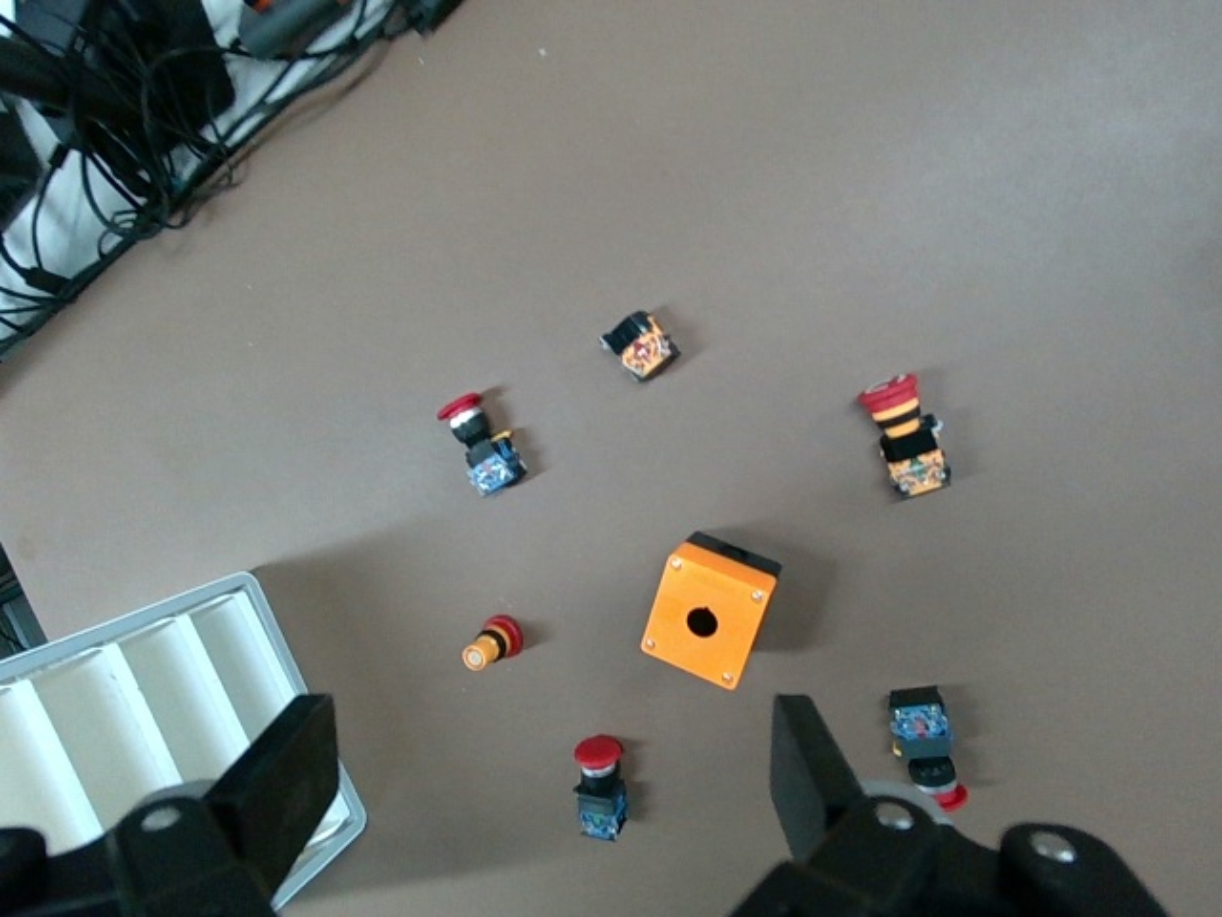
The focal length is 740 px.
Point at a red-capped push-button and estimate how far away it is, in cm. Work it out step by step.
Pixel: (600, 784)
Edges: (601, 736), (601, 839)
Size in the image = 839 − 736 = 103 px
Physical size ≈ 8.3 cm
Distance = focal length × physical size ÷ size in the image = 740 × 8.3 ÷ 103 = 59.6 cm
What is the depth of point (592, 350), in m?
0.562
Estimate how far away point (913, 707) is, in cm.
49.6
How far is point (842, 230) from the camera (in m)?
0.485
